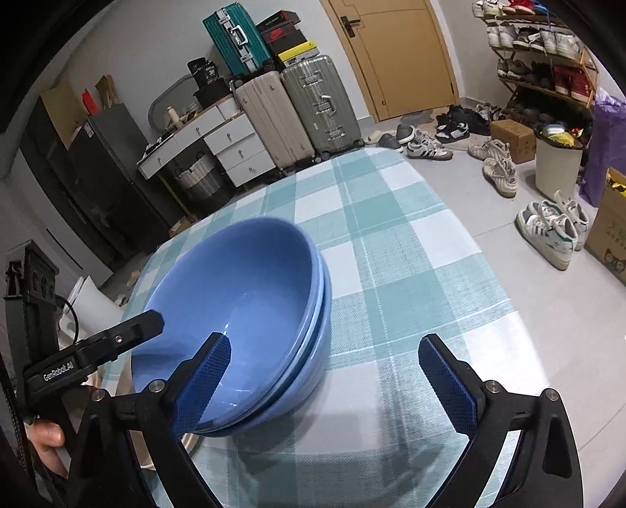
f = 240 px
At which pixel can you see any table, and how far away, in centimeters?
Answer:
x=391, y=219, 31.4 cm
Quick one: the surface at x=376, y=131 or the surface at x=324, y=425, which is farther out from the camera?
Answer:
The surface at x=376, y=131 is further.
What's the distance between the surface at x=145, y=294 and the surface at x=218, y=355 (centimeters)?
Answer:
Roughly 56.9 cm in a straight line.
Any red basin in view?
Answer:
nope
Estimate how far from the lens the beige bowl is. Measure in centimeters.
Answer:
Around 18.1 cm.
